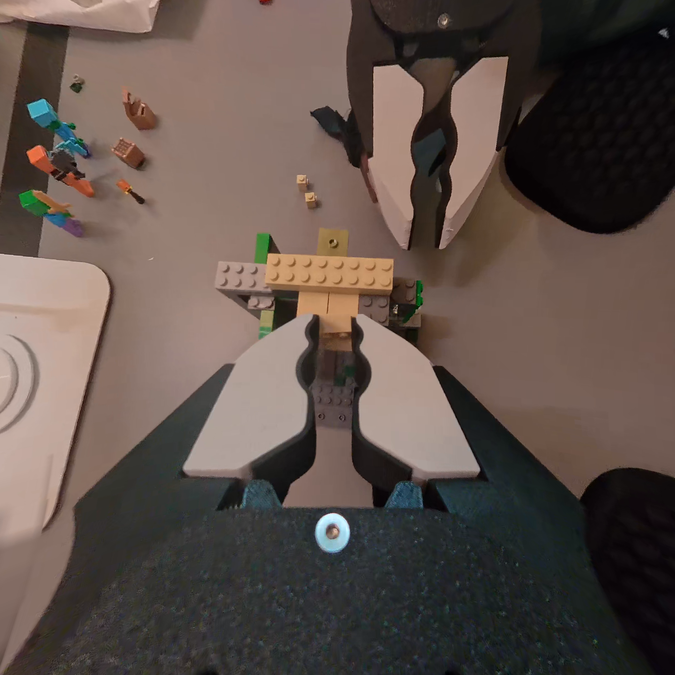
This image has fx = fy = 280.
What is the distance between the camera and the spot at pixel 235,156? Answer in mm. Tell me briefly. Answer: The camera is 266 millimeters from the spot at pixel 235,156.
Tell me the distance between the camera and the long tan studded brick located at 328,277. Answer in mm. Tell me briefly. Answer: Maybe 142 millimeters.
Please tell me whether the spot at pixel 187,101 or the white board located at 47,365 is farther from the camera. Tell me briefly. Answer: The spot at pixel 187,101 lies farther out.
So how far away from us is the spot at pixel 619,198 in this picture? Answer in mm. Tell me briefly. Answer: 223 millimeters or so.
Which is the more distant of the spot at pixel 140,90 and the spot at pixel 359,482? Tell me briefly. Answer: That's the spot at pixel 140,90.
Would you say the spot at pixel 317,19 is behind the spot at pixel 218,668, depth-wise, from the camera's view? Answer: Yes
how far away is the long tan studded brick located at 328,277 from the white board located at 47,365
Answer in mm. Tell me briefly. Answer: I'd say 263 millimeters.
